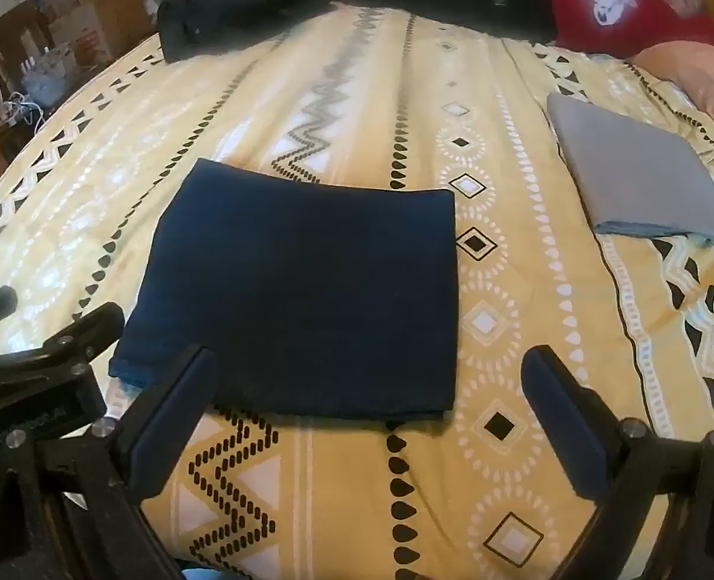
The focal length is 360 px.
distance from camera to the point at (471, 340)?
32.0 cm
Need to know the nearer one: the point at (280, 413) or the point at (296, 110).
The point at (280, 413)
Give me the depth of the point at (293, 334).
29.4 cm
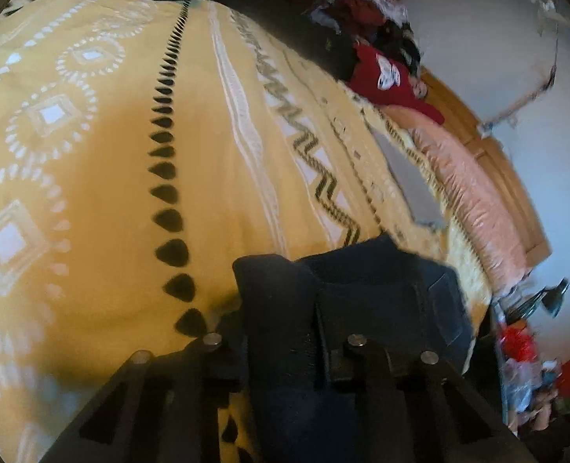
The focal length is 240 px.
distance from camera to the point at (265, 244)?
18.0 cm
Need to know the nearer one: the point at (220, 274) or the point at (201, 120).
The point at (220, 274)
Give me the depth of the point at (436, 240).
62.6 cm
